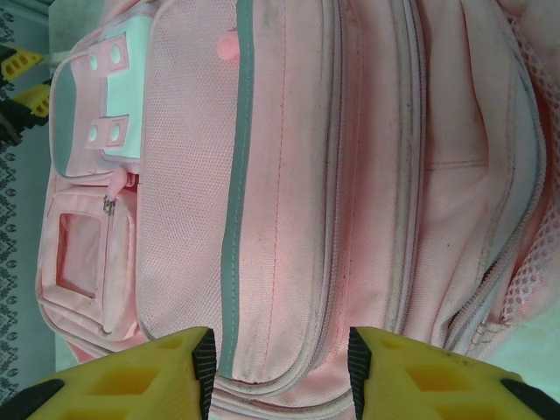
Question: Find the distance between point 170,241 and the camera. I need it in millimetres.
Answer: 213 mm

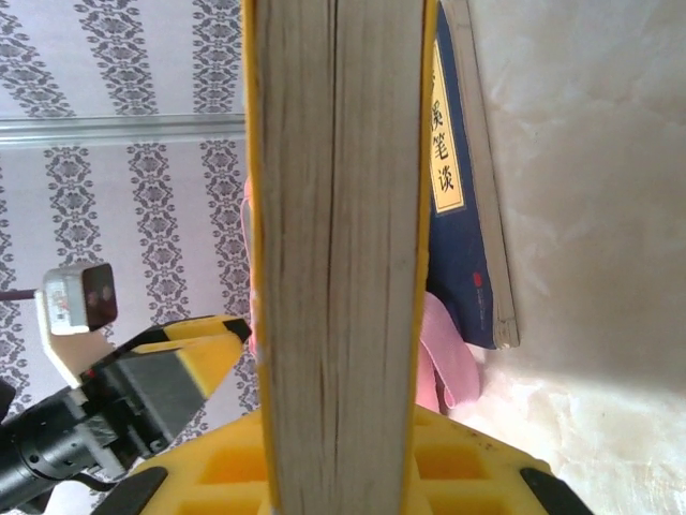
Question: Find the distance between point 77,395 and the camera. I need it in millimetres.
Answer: 247 mm

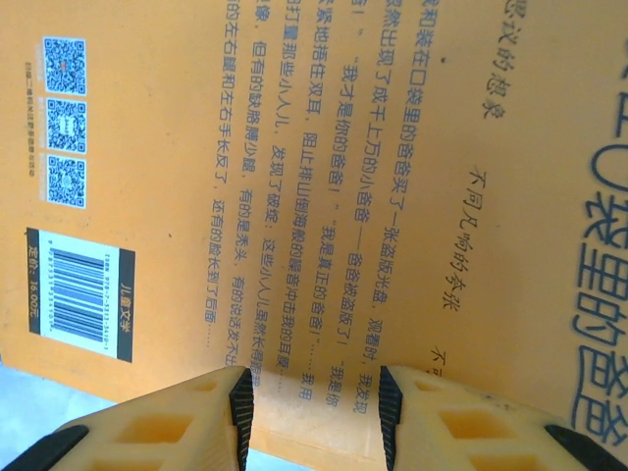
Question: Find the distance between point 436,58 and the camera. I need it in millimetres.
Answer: 78 mm

